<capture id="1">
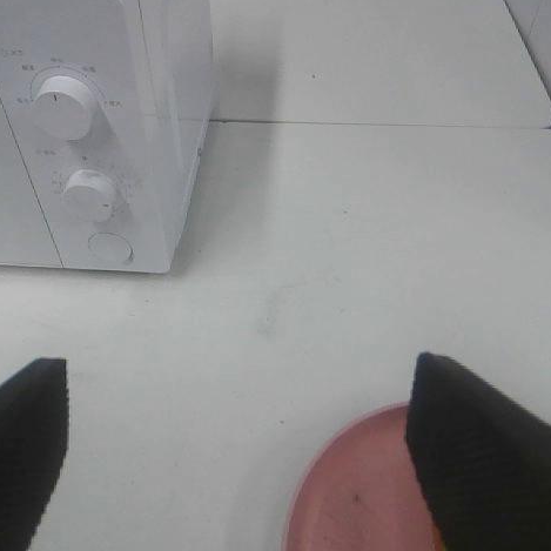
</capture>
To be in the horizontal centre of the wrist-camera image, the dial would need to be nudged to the right.
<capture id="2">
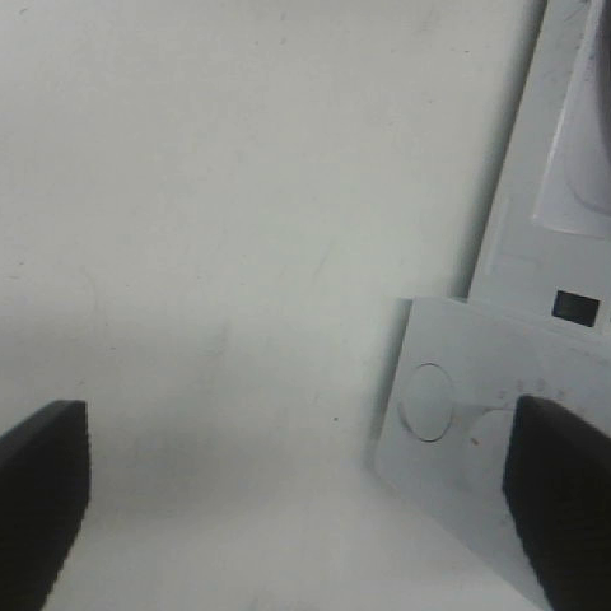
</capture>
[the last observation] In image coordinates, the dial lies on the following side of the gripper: right.
